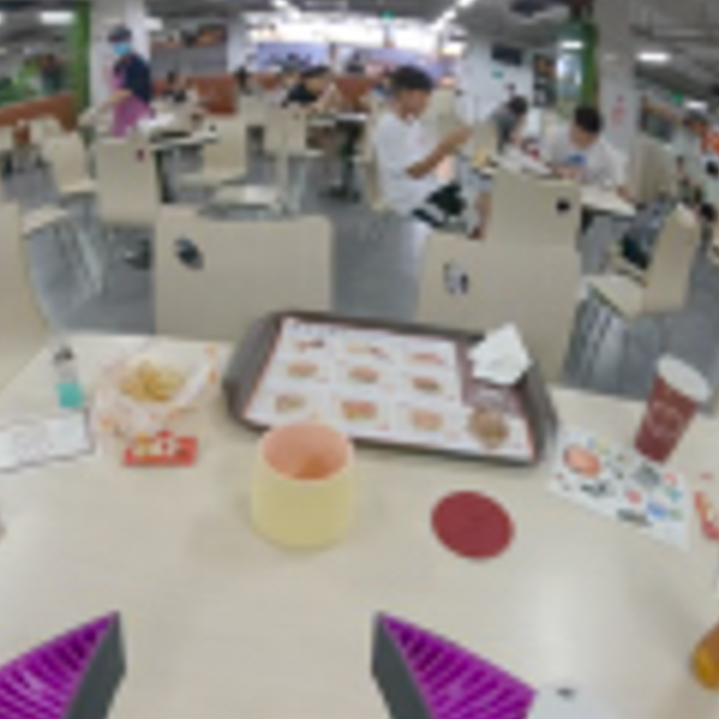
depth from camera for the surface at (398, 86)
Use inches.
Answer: It's roughly 93.7 inches from the lens.
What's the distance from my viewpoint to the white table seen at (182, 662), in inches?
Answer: Roughly 13.9 inches.
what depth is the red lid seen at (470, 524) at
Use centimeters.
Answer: I'd say 52.2 centimeters.
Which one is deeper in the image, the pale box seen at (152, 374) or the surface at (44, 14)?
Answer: The farther one is the surface at (44, 14).
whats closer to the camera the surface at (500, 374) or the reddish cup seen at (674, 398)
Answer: The reddish cup seen at (674, 398).
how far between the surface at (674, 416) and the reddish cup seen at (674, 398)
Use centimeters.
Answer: Approximately 2.5 centimeters.
